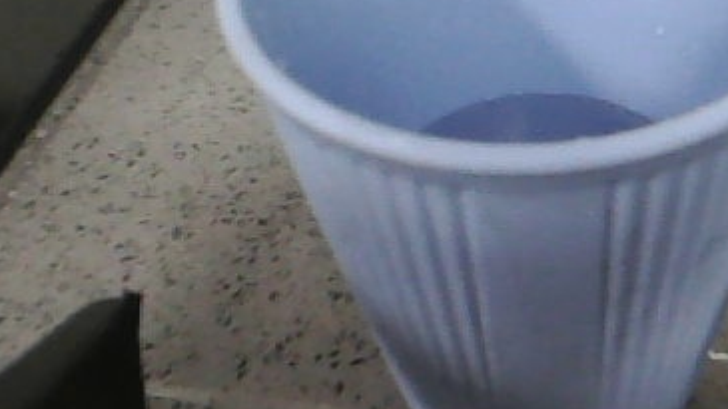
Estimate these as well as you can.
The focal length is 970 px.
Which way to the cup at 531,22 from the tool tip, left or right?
right
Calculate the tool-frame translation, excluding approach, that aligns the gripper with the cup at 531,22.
right by 12 millimetres, then up by 21 millimetres
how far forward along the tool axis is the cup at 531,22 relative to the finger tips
roughly 71 millimetres
